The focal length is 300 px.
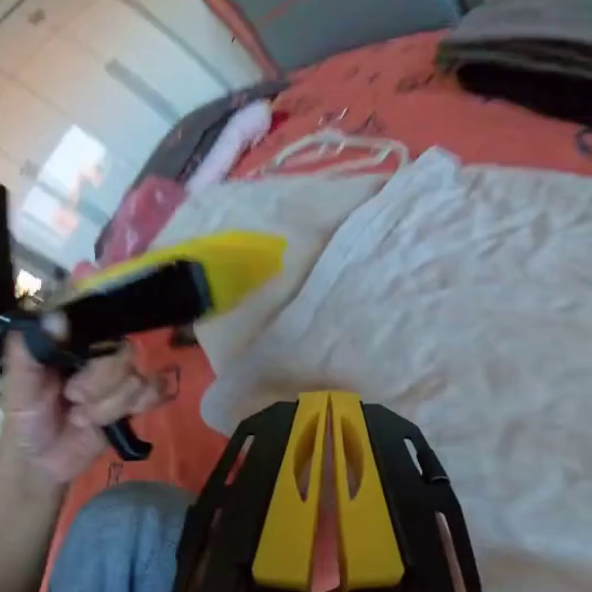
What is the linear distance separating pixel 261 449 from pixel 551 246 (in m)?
0.201

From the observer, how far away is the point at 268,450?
0.262ft

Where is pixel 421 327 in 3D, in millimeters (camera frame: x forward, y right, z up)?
(175, 76, -16)

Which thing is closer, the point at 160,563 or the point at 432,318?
the point at 160,563

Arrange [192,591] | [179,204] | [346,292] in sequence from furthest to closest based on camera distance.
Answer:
1. [179,204]
2. [346,292]
3. [192,591]

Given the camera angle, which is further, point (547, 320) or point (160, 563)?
point (547, 320)

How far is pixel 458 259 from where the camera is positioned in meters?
0.187

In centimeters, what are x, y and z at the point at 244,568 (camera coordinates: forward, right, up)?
(4.6, -1.2, -5.6)

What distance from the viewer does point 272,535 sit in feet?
0.174

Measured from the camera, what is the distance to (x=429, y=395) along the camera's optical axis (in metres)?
0.149

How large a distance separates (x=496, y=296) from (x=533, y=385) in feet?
0.192

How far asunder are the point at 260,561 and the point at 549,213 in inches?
9.62

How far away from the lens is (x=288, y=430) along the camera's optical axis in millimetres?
89

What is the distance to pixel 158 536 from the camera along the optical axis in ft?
0.377

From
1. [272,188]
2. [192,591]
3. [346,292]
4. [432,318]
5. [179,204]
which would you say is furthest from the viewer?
[179,204]

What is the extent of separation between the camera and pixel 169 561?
0.343 feet

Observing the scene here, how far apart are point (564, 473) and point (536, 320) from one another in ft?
0.268

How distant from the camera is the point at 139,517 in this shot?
0.400ft

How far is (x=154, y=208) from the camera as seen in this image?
1.731ft

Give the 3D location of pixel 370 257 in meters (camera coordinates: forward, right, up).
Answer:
(0.233, 0.056, 0.031)

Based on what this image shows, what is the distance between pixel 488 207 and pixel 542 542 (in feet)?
0.702

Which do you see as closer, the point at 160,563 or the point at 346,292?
the point at 160,563

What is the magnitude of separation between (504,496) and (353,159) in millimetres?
404
